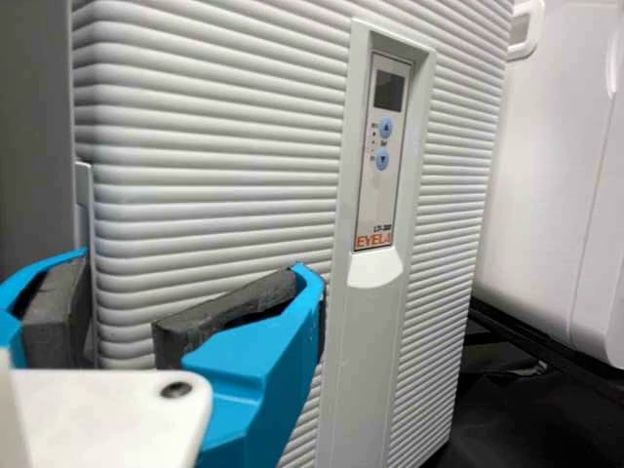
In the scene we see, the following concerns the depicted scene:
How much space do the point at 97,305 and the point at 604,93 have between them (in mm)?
340

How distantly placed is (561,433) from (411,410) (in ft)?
0.791

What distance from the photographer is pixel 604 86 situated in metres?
0.304

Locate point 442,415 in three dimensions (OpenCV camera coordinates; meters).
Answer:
(0.120, 0.166, 0.396)

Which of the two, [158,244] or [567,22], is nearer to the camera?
[158,244]

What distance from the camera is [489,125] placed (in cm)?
35.1

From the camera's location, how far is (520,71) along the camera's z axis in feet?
1.221

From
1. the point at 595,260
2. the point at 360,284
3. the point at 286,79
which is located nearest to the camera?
the point at 286,79

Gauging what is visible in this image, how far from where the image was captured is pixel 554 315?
13.66 inches

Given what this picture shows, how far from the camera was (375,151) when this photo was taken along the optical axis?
0.258 meters

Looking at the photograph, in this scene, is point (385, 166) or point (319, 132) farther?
point (385, 166)

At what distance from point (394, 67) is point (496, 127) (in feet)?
0.482

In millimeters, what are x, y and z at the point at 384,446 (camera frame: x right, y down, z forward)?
(56, 158, 324)

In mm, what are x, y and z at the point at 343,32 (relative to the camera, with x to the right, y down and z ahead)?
(18, -100, 222)

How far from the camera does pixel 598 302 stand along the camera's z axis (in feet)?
1.023

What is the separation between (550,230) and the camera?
1.141 feet

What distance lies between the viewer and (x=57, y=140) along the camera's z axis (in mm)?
190

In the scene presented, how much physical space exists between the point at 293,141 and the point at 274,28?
0.050 metres

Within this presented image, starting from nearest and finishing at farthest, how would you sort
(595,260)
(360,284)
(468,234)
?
(360,284) < (595,260) < (468,234)

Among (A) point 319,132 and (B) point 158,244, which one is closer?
(B) point 158,244

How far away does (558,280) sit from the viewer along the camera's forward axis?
13.46 inches

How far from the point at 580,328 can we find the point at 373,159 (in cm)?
20.9

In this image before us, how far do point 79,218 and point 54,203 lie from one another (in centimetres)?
3.0
